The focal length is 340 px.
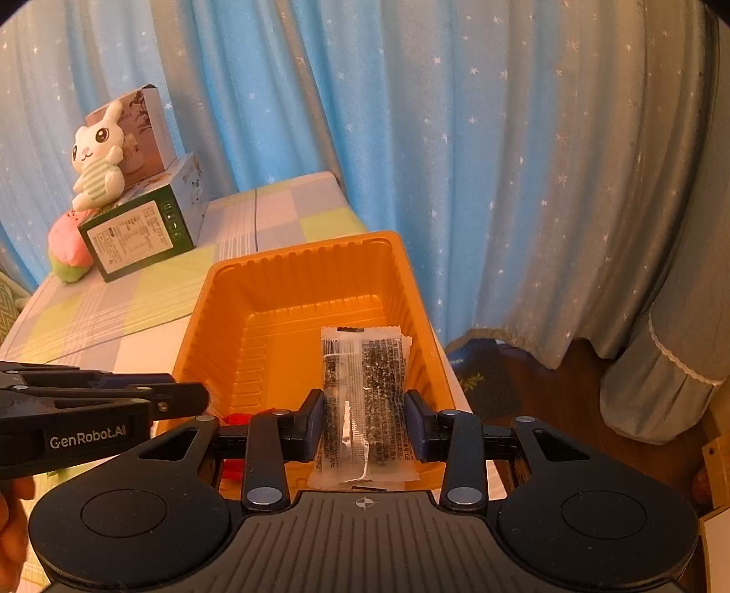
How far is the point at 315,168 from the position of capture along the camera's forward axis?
75.1 cm

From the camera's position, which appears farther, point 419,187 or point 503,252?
point 503,252

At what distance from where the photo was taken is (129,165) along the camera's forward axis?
19.64 inches

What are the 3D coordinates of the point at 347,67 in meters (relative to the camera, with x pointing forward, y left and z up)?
(0.595, 0.033, 0.535)

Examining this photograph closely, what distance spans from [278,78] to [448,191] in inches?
19.07

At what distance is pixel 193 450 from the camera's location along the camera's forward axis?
70 mm

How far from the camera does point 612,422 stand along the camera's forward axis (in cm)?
91.3

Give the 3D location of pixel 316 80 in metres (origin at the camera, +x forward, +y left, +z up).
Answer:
(0.595, 0.098, 0.495)

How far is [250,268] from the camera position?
363 mm

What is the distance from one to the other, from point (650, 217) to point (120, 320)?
1295 mm

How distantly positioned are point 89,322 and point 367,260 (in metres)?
0.459

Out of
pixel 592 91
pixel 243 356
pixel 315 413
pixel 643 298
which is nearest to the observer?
pixel 315 413

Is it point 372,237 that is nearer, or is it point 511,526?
point 511,526

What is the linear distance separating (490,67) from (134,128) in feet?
2.450

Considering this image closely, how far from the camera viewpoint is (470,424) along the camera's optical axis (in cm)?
8.9

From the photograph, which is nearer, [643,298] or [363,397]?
[363,397]

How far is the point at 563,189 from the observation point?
0.752m

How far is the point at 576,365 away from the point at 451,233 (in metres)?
0.758

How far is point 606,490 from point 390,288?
0.301 metres

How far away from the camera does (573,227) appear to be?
0.801 m

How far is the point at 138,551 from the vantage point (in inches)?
1.41

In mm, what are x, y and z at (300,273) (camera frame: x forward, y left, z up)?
(370, 68, 47)

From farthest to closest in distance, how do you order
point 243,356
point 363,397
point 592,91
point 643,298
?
point 643,298, point 592,91, point 243,356, point 363,397
